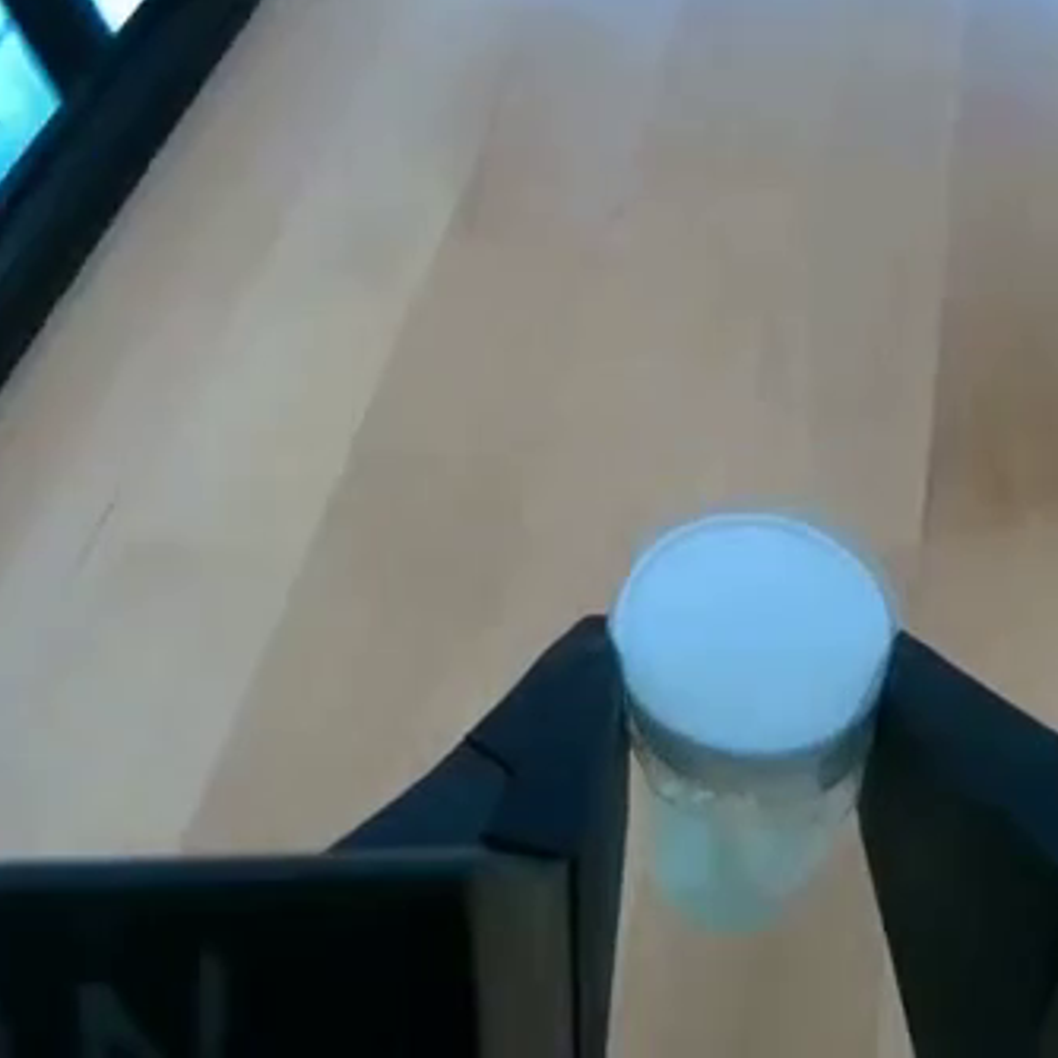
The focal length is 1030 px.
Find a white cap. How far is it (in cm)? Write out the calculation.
Pixel: (752, 625)
Edges: (621, 592), (880, 678)
Size in pixels = sqrt((880 - 621)**2 + (678 - 592)**2) = 273 px
True size ~ 2.5 cm
Depth = focal length * true size / size in pixels = 1030 * 2.5 / 273 = 9.4 cm
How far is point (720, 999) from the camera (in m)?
0.190
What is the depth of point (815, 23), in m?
0.341
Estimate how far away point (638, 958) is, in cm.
19.4
